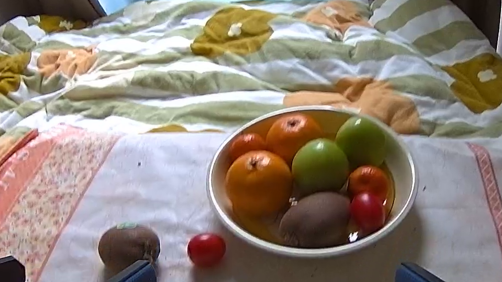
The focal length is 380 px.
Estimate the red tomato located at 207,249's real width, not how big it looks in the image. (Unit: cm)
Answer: Approximately 3 cm
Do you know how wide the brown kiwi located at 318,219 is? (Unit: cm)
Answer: Approximately 6 cm
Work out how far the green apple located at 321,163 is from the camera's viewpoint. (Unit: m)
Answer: Approximately 0.33 m
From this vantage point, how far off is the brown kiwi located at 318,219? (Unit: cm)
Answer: Approximately 30 cm
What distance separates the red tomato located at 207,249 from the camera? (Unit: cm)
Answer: Approximately 31 cm
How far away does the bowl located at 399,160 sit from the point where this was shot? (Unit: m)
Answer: Approximately 0.36 m
